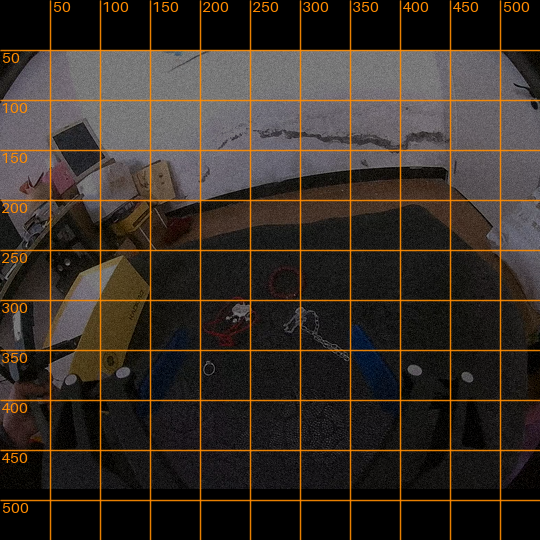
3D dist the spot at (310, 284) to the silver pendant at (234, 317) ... 0.131 m.
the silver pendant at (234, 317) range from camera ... 0.321 m.
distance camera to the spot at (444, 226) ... 0.324 m.
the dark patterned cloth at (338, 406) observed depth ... 0.192 m.
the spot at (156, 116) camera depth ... 1.123 m.
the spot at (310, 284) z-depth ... 0.326 m.
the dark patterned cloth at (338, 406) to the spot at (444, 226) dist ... 0.400 m.
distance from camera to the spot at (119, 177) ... 1.180 m.
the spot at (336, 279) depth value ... 0.318 m.
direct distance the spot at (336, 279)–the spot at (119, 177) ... 1.661 m.
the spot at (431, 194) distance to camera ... 1.108 m.
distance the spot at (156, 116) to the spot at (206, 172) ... 0.660 m.
